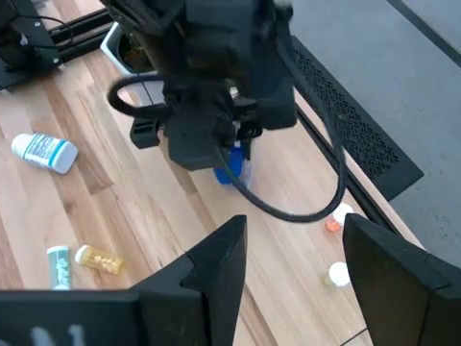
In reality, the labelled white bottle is 2.0 inches wide.
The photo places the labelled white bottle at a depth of 19.2 inches.
